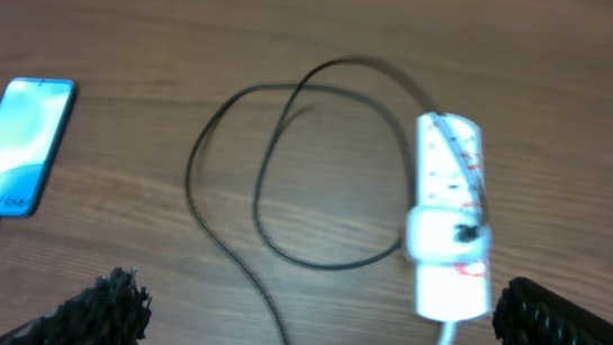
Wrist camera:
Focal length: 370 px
Q: Looking at the gripper, is the phone off to its left or its right?
A: left
Q: What depth does the camera see the phone at? Measure in millimeters.
A: 388
